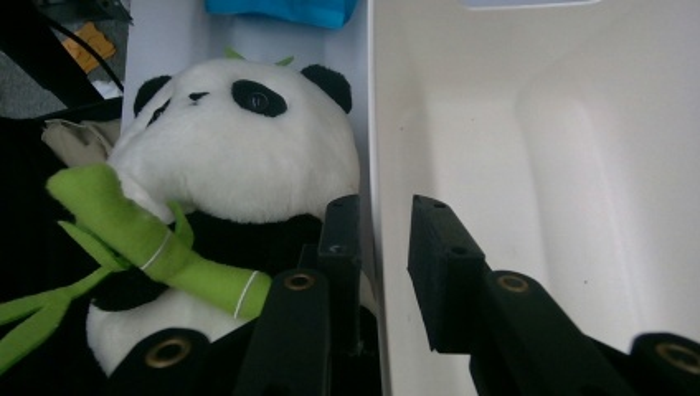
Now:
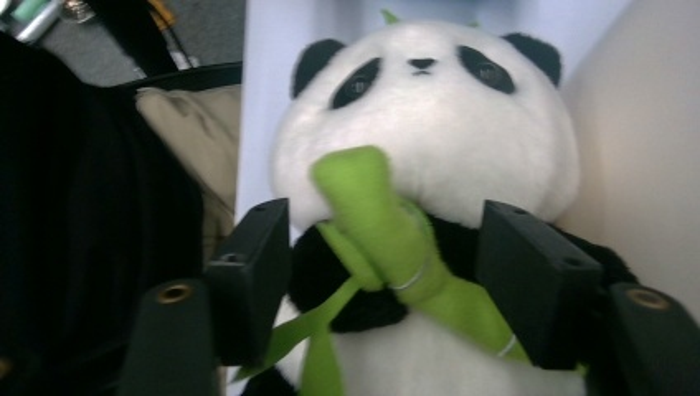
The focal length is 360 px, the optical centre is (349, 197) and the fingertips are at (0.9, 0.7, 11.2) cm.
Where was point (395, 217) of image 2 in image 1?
[116, 214]
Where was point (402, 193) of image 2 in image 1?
[175, 198]
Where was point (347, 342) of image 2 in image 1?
[127, 318]
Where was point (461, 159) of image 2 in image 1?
[212, 169]
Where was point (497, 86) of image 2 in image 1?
[264, 111]
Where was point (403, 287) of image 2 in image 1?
[145, 267]
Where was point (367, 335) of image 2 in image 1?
[143, 312]
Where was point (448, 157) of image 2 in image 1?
[201, 168]
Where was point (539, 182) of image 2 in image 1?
[292, 183]
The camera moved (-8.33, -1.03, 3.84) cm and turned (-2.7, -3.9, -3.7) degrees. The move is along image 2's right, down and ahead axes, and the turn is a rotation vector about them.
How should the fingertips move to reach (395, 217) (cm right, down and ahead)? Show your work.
In image 1: (116, 214)
Lens distortion: small
Without the rotation = (116, 214) rotated by (2.7, 3.9, 3.7) degrees = (149, 183)
Disparity in x = 149 - 395 = -246 px
Pixels from centre = 149 - 349 = -200 px
Depth = (focal length * move right - pixels from centre * move ahead) / disparity = (360 * (-8.33) - (-200) * 3.84) / (-246) = (-2998.8 - (-768)) / (-246) = -2230.8 / (-246) = 9.1 cm
Right of the camera = (x - centre x) * depth / focal length = (395 - 349) * 9.1 / 360 = 1.2 cm
Down from the camera = (y - centre y) * depth / focal length = (217 - 197) * 9.1 / 360 = 0.5 cm
From the fingertips = (right, down, depth) - fingertips = (1.2, 0.5, 9.1) - (0.9, 0.7, 11.2) = (0.3, -0.2, -2.1) cm
Would closing now pinch that exact spot? yes
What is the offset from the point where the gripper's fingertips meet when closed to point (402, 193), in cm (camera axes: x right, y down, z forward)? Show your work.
In image 1: (175, 198)
Lens distortion: small
Without the rotation = (175, 198) rotated by (2.7, 3.9, 3.7) degrees = (205, 171)
Disparity in x = 205 - 402 = -197 px
Pixels from centre = 205 - 349 = -144 px
Depth = (focal length * move right - pixels from centre * move ahead) / disparity = (360 * (-8.33) - (-144) * 3.84) / (-197) = (-2998.8 - (-552.96)) / (-197) = -2445.84 / (-197) = 12.4 cm
Right of the camera = (x - centre x) * depth / focal length = (402 - 349) * 12.4 / 360 = 1.8 cm
Down from the camera = (y - centre y) * depth / focal length = (193 - 197) * 12.4 / 360 = -0.1 cm
From the fingertips = (right, down, depth) - fingertips = (1.8, -0.1, 12.4) - (0.9, 0.7, 11.2) = (0.9, -0.8, 1.2) cm
Would closing now pinch that exact spot? maybe
